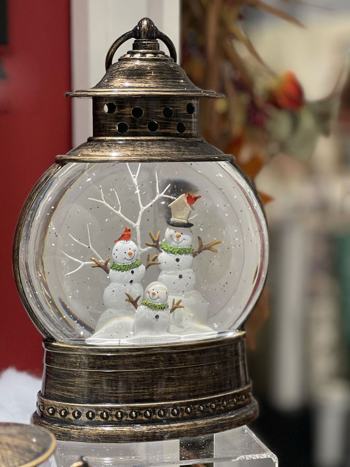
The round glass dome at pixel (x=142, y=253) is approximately 16.1 cm in width.
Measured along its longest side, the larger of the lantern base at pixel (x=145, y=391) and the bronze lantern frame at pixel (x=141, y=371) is the bronze lantern frame.
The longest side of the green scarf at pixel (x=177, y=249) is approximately 2.2 cm.
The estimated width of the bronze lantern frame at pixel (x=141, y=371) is 14.9 cm.
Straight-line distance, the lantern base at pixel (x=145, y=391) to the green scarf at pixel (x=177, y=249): 9.4 cm.
